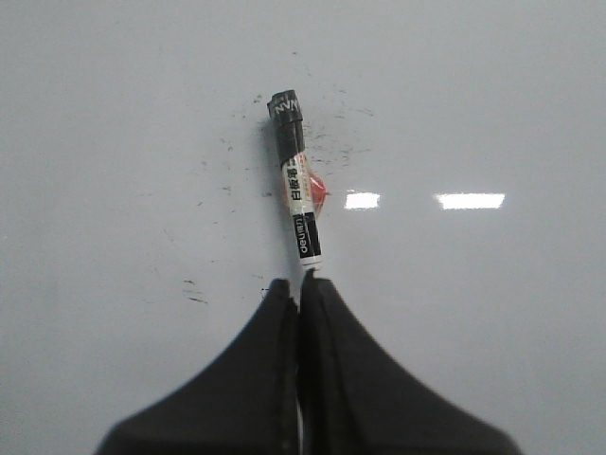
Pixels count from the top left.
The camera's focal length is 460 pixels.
[request] Report the depth value at point 371,152. A rough figure will do. Reply in plain English.
[reply] It's about 0.32m away.
[request] does point 225,154 sit further than 0.6m away from the lens
Yes or no?
[reply] No.
[request] The marker near 298,185 is less than 0.2m from camera, true? Yes or no?
[reply] No.
[request] The marker near 298,185 is how far from point 364,154? A rough figure will do. Reply in plain English.
[reply] I'd say 0.06m.
[request] what is distance of point 41,373 to the camera
A rough figure will do. Reply in plain English.
[reply] About 0.32m from the camera.
